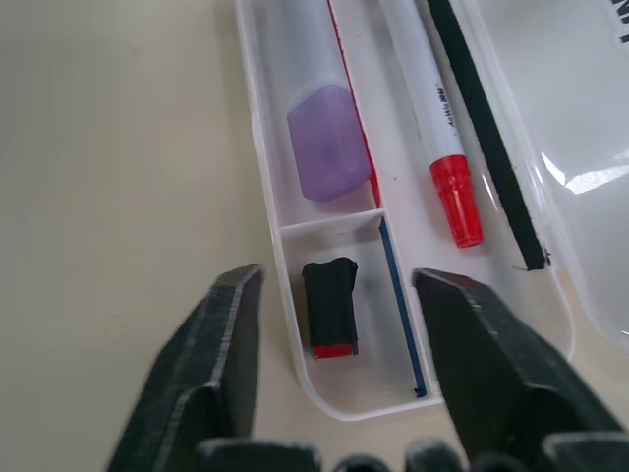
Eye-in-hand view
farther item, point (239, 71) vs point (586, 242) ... point (239, 71)
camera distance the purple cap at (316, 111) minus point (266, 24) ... -28 mm
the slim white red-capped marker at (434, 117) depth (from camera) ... 144 mm
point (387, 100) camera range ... 156 mm
